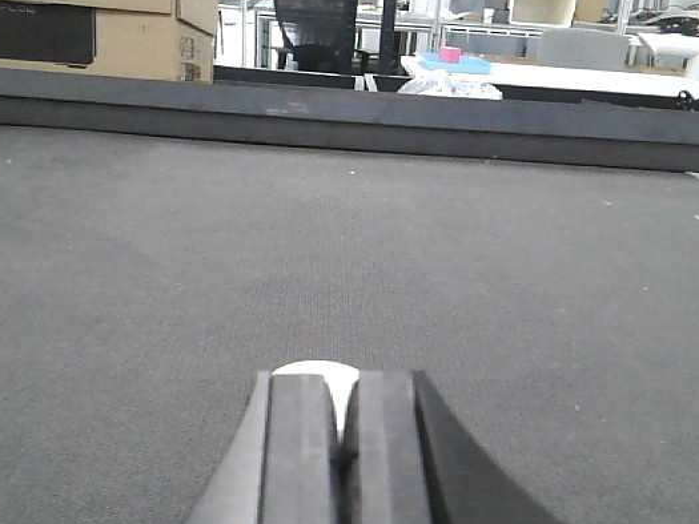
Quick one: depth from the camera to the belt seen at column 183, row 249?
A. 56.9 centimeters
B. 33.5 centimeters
A. 56.9 centimeters
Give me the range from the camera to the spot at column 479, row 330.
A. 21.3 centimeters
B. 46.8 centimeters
B. 46.8 centimeters
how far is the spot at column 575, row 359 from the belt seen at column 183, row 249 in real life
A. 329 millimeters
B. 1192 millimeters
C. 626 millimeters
A. 329 millimeters
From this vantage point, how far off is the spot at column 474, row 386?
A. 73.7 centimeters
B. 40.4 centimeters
B. 40.4 centimeters
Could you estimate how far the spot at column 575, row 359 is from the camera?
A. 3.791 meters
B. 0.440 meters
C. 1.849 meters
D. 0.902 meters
B. 0.440 meters
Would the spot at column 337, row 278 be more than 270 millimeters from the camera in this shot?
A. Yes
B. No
A. Yes
